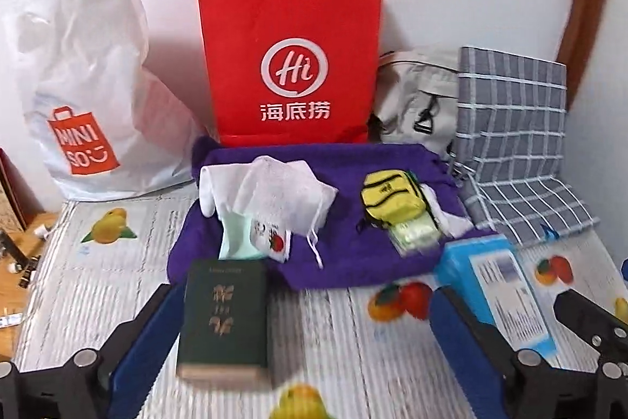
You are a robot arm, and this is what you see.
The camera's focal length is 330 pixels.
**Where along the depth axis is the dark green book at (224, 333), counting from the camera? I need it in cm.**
26.2

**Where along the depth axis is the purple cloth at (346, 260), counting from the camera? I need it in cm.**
35.3

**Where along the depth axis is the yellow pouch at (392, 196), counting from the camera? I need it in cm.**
39.9

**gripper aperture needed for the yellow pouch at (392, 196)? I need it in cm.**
7.5

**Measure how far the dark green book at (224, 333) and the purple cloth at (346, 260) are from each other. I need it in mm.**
153

